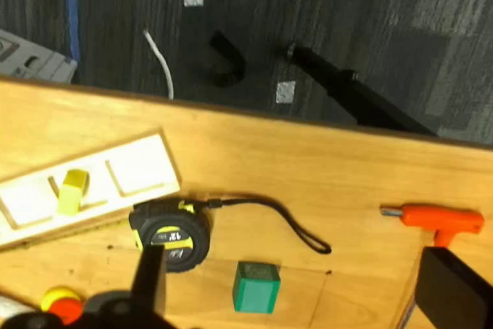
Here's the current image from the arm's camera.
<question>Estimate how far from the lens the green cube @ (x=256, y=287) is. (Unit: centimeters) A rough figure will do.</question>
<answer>About 43 cm.</answer>
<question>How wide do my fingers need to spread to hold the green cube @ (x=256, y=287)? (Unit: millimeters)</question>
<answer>About 41 mm.</answer>
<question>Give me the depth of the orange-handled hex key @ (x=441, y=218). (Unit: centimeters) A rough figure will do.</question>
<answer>About 42 cm.</answer>
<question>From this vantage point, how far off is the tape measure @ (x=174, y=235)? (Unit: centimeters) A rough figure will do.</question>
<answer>About 40 cm.</answer>
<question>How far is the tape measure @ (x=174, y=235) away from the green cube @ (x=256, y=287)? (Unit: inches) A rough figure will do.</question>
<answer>About 4 in.</answer>
